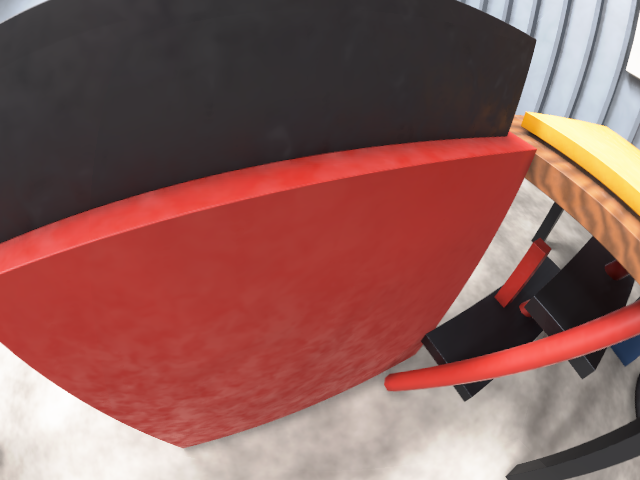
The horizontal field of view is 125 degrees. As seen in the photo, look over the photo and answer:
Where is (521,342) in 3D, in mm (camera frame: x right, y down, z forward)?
(722, 367, 837)

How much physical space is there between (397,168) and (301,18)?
0.185m

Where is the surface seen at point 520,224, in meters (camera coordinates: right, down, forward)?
(1.378, -0.107, 1.695)

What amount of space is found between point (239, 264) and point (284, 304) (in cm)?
11.2

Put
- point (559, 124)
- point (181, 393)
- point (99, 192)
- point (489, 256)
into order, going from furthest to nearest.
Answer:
1. point (489, 256)
2. point (559, 124)
3. point (181, 393)
4. point (99, 192)

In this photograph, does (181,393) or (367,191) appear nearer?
(367,191)

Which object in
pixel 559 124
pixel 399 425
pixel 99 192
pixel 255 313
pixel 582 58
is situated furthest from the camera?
pixel 582 58

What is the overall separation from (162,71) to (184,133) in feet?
0.200

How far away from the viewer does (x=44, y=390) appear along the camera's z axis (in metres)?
0.702

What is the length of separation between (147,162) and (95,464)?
108.9cm

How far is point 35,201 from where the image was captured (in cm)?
18.5

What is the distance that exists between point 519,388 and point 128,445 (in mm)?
1474

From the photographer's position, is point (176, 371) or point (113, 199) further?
point (176, 371)

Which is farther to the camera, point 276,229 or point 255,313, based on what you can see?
point 255,313

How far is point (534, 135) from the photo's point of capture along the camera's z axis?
54.4 centimetres

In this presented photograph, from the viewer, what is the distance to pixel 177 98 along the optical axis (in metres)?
0.207

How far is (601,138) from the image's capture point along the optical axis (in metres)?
0.571

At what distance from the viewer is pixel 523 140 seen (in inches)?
18.19

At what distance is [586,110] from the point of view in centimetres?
183.6

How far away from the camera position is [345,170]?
294 mm

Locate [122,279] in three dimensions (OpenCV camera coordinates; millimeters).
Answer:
(-190, 38, 238)

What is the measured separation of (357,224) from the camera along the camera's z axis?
1.122 ft

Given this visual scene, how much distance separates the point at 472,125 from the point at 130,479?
4.234 ft
